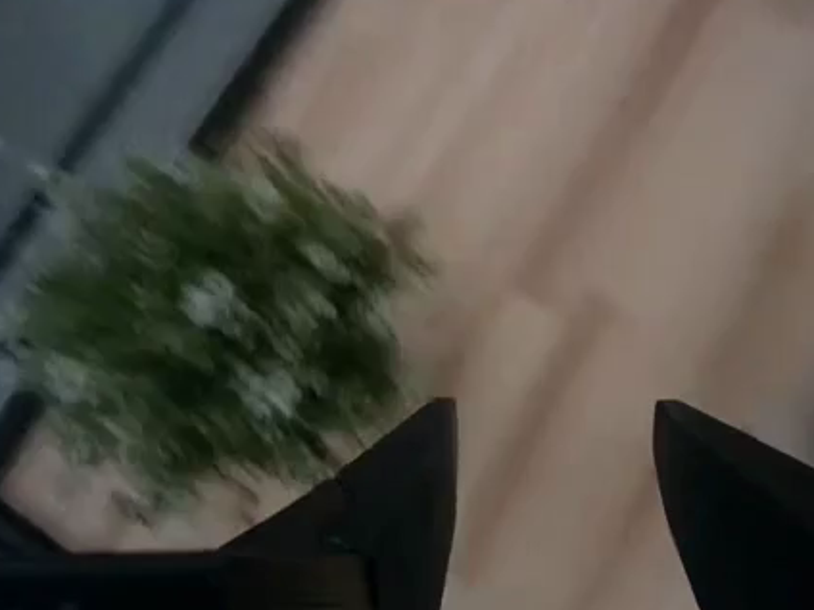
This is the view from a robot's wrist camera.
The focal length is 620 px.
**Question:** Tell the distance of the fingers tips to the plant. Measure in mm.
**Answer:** I'd put it at 170 mm.

